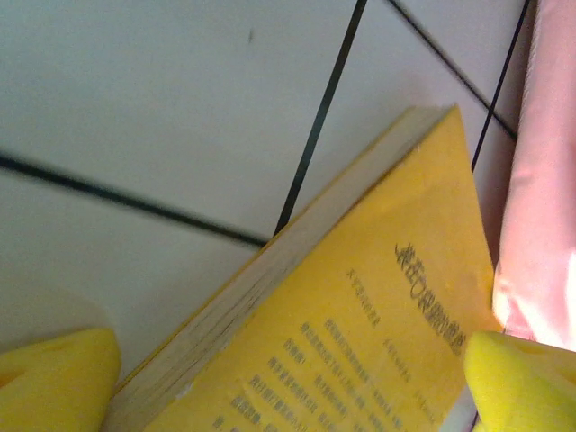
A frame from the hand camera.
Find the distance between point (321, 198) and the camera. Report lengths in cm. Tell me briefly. Point (321, 198) has a depth from the camera of 12.5 centimetres.
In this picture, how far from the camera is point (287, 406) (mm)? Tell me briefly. The camera sees point (287, 406) at a depth of 111 millimetres.
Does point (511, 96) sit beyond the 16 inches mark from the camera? No
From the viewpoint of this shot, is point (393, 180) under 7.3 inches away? Yes
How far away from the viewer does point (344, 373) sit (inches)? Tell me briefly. Relative to the camera, point (344, 373) sits at a depth of 4.9 inches.
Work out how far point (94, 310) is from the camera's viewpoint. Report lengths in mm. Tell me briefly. In camera coordinates, point (94, 310) has a depth of 92 millimetres.
